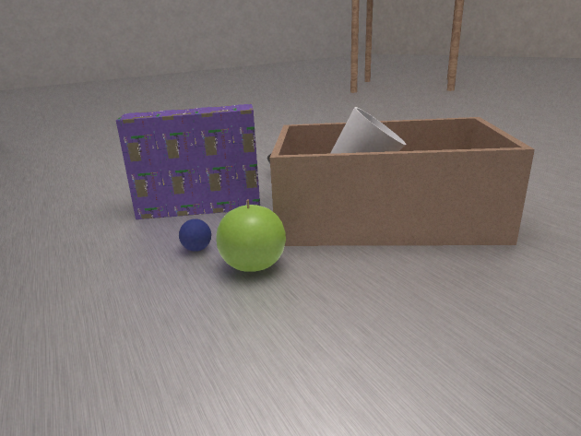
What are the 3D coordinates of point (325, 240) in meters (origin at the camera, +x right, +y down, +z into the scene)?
(0.044, 0.029, 0.582)

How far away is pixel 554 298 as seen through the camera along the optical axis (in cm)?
45.7

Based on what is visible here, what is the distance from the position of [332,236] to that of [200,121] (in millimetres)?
260

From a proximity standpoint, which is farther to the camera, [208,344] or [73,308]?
[73,308]

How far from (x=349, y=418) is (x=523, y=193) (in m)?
0.362

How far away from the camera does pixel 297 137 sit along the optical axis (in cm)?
72.5

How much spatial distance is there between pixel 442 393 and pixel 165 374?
0.734 feet

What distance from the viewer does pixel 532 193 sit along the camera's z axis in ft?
2.398

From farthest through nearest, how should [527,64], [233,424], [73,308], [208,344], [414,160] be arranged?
[527,64], [414,160], [73,308], [208,344], [233,424]

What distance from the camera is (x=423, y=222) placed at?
1.849 feet

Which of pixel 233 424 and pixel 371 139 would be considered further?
pixel 371 139

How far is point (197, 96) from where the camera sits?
211.2cm

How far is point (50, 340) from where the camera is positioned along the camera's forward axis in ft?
1.365

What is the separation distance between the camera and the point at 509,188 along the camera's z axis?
21.26 inches

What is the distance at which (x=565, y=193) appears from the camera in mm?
725

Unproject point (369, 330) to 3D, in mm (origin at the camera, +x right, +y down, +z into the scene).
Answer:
(73, 105, 417)

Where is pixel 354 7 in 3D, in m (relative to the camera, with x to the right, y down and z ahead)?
(0.247, -0.820, 1.793)

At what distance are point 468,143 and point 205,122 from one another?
0.404m

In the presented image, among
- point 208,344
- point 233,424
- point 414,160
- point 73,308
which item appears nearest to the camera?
point 233,424

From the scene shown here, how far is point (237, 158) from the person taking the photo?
68.0 centimetres

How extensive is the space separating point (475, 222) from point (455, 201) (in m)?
0.039

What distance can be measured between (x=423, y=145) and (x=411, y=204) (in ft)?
0.650
